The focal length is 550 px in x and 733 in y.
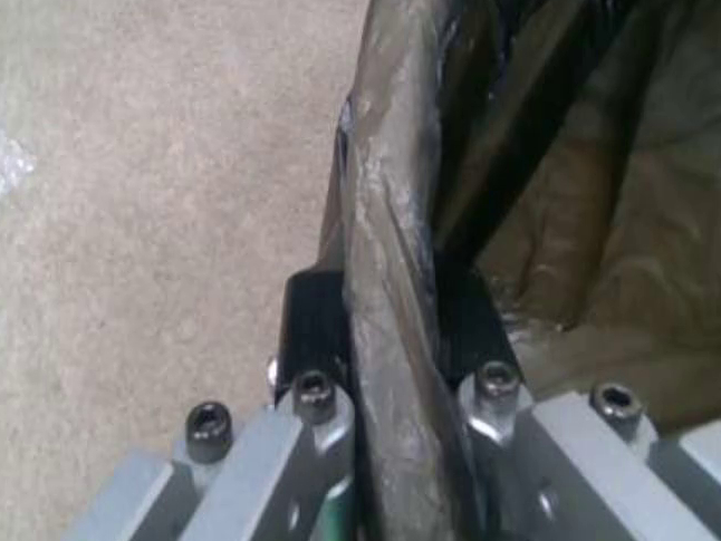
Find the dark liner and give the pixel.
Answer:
[642,158]

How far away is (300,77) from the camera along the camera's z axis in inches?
13.80

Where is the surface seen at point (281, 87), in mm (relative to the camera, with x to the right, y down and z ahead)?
(-51, -88, 348)

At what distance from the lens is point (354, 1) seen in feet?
1.233

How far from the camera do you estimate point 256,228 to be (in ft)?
1.095

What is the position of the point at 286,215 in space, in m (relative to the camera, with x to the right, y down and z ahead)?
(-0.045, -0.025, 0.332)

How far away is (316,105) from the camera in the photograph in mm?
349

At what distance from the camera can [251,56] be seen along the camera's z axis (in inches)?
13.86

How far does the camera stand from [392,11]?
12.7cm

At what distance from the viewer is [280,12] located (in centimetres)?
35.8

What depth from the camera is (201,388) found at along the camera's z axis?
308 millimetres
